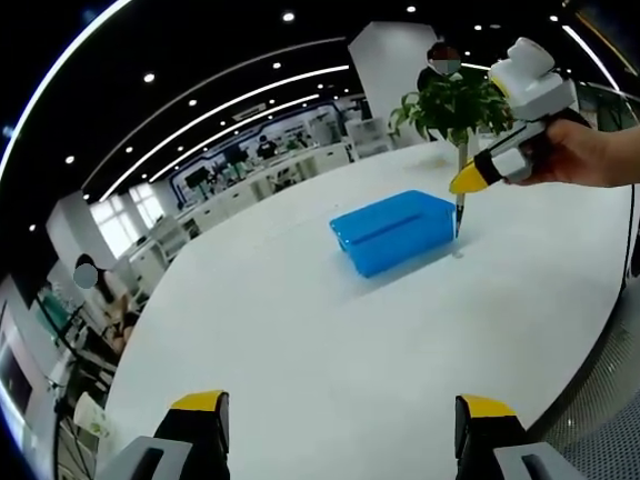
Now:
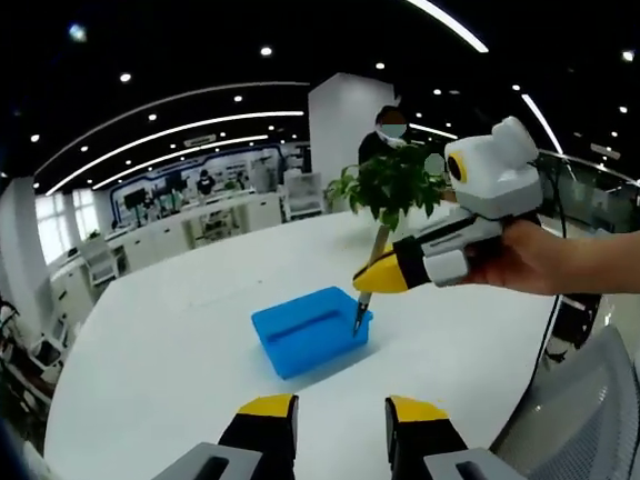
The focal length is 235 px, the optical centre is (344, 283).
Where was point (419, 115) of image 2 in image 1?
[468, 53]
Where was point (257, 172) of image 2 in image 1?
[317, 127]
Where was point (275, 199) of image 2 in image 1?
[341, 148]
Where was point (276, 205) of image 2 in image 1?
[343, 153]
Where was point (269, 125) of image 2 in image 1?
[317, 83]
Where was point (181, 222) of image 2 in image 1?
[249, 185]
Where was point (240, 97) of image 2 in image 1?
[278, 63]
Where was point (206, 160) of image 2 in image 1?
[261, 129]
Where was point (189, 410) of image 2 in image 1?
[262, 322]
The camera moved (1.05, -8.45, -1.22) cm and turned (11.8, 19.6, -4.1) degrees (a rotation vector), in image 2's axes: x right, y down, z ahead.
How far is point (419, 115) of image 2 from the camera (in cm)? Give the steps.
In image 1: (468, 53)
Lens distortion: too large to triangulate
Depth by eye ≈ 368.8 cm
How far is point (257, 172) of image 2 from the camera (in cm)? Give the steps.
In image 1: (317, 127)
Lens distortion: too large to triangulate
Depth by eye ≈ 295.0 cm
